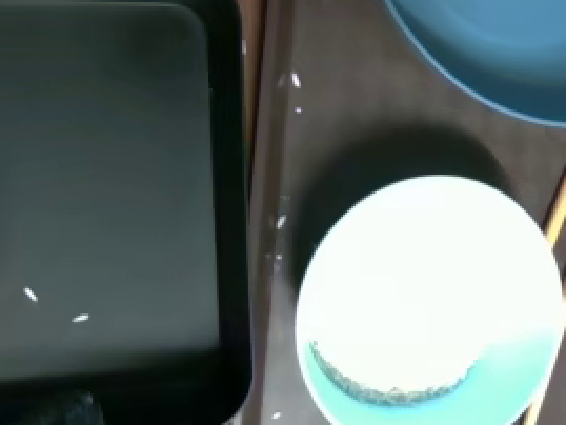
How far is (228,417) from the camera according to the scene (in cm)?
27.7

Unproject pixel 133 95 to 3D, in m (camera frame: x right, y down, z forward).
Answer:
(-0.063, -0.050, 0.298)

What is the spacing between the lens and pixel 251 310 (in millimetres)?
291

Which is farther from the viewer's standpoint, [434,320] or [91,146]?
[434,320]

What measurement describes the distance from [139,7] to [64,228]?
9.8cm

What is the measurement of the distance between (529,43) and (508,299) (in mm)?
127

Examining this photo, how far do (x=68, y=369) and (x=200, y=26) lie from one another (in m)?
0.16

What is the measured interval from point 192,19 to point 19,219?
0.11m

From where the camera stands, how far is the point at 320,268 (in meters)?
0.30

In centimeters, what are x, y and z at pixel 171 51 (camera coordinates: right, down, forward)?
(-4.7, -7.0, 29.9)

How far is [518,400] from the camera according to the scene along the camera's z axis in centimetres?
29.7

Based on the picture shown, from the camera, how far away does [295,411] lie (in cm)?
32.2

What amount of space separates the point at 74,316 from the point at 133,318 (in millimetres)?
24

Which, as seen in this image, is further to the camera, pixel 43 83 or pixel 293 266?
pixel 293 266

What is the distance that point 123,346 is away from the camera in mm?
306

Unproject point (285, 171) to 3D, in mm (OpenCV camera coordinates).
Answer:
(2, -19, 311)

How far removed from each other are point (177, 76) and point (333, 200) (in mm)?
88

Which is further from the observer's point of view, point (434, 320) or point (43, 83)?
point (434, 320)

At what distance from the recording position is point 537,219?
0.34 metres

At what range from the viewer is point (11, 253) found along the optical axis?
0.29m

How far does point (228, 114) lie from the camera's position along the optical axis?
297 mm
